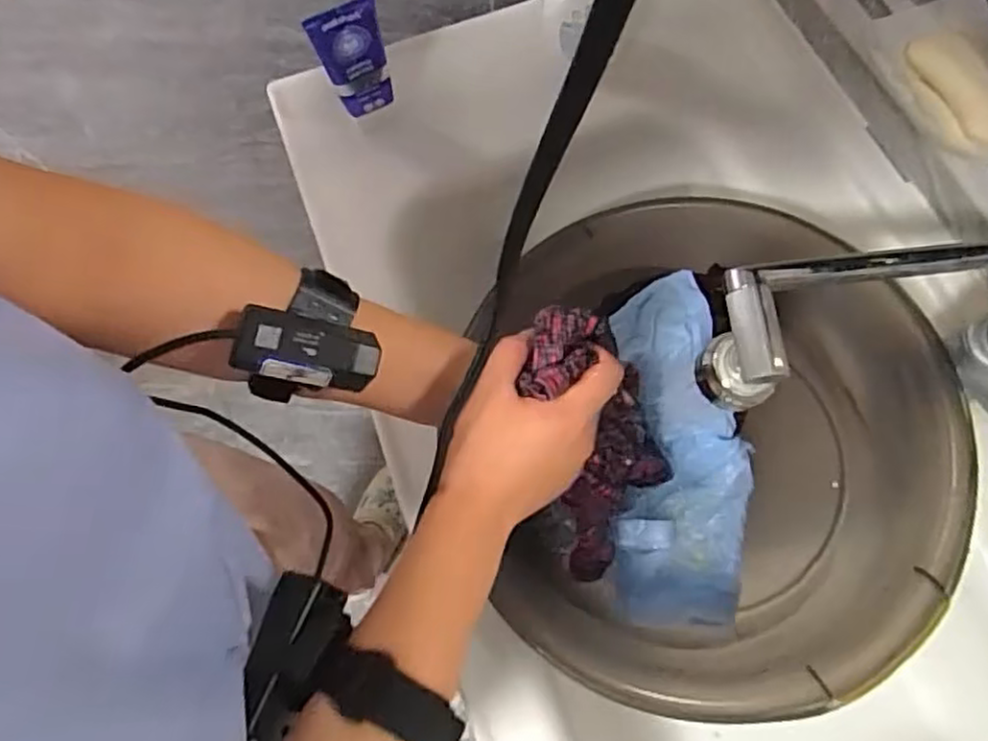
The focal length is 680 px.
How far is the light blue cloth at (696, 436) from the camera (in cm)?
57.5
